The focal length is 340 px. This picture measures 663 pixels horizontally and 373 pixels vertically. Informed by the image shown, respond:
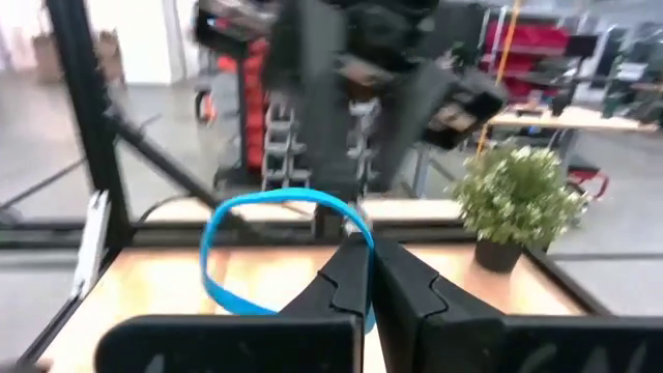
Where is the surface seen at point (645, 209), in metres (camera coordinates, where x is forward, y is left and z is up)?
(2.846, -2.688, -0.181)

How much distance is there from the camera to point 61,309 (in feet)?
1.442

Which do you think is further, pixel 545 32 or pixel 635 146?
pixel 635 146

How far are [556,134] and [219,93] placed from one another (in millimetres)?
2649

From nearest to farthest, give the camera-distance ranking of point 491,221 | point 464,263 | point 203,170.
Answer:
point 491,221
point 464,263
point 203,170

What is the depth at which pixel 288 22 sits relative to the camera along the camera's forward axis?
0.157 m

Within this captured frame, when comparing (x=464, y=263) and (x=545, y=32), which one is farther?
(x=545, y=32)

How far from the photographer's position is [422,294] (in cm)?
6.4

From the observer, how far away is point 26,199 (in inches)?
89.29

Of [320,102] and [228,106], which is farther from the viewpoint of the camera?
[228,106]

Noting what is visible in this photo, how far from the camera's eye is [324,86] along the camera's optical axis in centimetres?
14.3

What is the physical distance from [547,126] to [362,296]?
2676 millimetres

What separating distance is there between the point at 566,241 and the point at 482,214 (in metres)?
2.300

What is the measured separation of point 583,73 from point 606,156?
117.0 cm

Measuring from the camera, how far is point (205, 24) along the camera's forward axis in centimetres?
17.3

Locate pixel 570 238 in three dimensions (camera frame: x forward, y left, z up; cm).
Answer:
(234.1, -167.5, -35.4)

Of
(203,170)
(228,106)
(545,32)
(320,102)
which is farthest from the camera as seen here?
(545,32)

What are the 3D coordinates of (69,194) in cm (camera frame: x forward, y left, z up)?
(238.2, 189.4, -4.0)

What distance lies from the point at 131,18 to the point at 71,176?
3.228 metres

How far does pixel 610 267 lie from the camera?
2.042 meters

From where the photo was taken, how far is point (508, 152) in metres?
0.505

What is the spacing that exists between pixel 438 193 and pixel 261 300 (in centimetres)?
251.7

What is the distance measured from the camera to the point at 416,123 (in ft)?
0.526
